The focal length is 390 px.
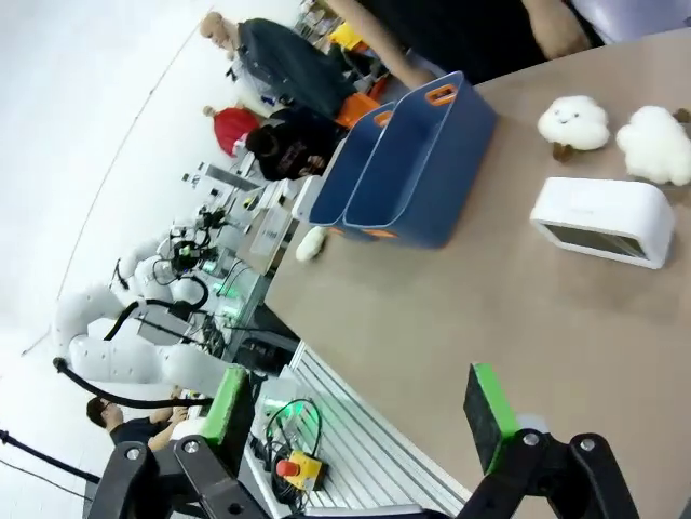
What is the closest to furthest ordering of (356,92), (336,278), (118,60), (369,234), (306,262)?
(369,234)
(336,278)
(306,262)
(356,92)
(118,60)

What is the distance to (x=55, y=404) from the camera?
160.16 inches

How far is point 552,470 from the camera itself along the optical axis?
84 mm

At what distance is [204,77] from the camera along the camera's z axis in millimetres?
4758

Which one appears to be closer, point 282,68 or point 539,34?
point 539,34

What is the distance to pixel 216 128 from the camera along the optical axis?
17.035ft

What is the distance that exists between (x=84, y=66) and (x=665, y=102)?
585.9 cm

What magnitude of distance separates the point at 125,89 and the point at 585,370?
5.674m

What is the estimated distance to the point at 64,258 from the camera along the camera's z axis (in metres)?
4.407

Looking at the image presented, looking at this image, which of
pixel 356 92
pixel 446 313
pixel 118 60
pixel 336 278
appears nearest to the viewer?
pixel 446 313

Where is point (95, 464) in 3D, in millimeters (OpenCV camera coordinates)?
(-3398, 2669, 4043)

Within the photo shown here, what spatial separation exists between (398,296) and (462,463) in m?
0.298

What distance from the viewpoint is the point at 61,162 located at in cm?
411.5

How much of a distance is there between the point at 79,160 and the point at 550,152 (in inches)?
218.33

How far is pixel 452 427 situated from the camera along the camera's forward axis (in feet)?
1.353

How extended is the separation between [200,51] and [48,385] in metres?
5.116

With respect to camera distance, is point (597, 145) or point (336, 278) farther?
point (336, 278)

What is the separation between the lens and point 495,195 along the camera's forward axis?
19.98 inches

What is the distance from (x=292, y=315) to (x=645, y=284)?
811 mm

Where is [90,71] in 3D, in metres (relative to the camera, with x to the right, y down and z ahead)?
(-3.432, -2.613, 3.971)

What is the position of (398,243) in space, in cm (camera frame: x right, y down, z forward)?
(9.0, -4.0, 66.6)

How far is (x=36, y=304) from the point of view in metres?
4.295

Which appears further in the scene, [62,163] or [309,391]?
[62,163]
